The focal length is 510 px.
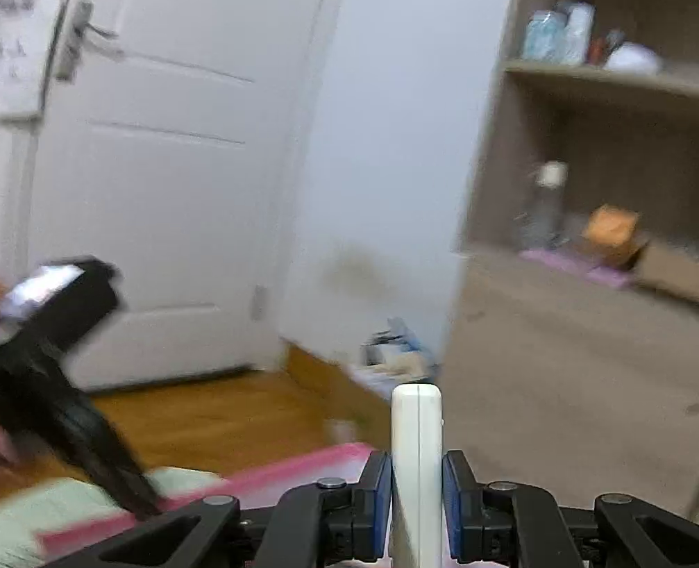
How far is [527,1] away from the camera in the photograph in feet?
2.41

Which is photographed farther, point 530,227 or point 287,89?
point 287,89

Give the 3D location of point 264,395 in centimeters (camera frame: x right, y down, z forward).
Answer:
(-26.1, 33.0, 152.1)

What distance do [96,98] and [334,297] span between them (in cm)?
89.9

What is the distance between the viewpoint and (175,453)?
44.36 inches

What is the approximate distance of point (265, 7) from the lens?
1.34 meters

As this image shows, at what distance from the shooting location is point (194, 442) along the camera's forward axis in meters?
1.19

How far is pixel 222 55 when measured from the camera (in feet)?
4.31

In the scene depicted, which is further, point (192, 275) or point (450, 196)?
point (192, 275)

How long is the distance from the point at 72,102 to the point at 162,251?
1.602 feet

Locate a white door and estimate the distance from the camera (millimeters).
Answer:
[159, 144], 1280 millimeters

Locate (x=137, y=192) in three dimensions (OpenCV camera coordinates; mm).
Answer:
(-563, -250, 1274)

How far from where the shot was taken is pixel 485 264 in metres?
0.75

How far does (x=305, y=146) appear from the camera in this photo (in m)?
1.60

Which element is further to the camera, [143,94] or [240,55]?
[240,55]

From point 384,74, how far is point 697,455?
4.135 ft

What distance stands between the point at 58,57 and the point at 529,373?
4.012 feet

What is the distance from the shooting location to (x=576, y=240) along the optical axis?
0.85 meters
